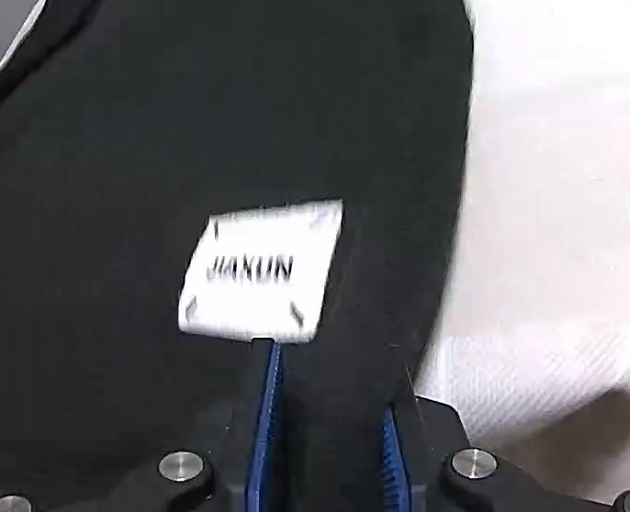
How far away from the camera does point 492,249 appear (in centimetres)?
12.8

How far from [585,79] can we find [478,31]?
4.6 cm

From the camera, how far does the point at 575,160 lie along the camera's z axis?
0.412ft

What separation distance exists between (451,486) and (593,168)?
3.30 inches

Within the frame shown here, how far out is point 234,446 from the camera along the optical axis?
90 mm

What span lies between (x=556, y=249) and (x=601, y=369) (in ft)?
0.098

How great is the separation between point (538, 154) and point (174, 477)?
0.364 ft

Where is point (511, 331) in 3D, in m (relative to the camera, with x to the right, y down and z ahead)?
(0.042, 0.017, 0.116)

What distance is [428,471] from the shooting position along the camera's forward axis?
84mm

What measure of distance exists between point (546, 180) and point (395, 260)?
0.138 feet

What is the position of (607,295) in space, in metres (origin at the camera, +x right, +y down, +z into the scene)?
(0.061, 0.009, 0.106)

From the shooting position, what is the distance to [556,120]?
13.4cm

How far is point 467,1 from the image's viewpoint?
0.178 m

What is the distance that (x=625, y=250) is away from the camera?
4.23 inches

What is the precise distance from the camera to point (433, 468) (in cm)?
8.5

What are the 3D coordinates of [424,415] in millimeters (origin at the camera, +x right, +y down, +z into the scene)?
(20, 30, 100)

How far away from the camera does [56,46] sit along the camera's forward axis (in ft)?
1.535

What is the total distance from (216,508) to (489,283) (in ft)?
0.259
